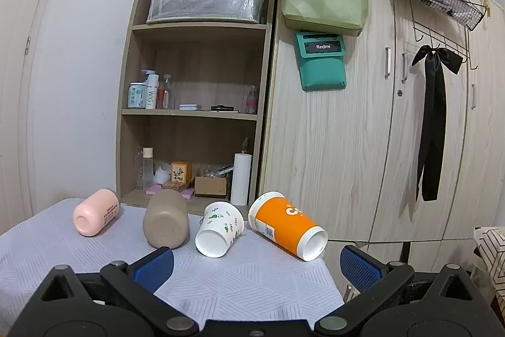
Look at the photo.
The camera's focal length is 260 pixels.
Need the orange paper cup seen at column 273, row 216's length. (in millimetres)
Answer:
Approximately 152 millimetres.
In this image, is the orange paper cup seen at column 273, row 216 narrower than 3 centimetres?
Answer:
No.
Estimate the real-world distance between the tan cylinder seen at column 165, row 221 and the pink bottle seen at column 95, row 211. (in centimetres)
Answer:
Approximately 13.6 centimetres.
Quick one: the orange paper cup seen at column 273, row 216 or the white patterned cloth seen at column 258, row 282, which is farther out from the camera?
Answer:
The orange paper cup.
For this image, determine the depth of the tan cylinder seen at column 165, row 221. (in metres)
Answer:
Approximately 0.372 metres.
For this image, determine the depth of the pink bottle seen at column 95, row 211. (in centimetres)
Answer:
Approximately 37.7 centimetres.
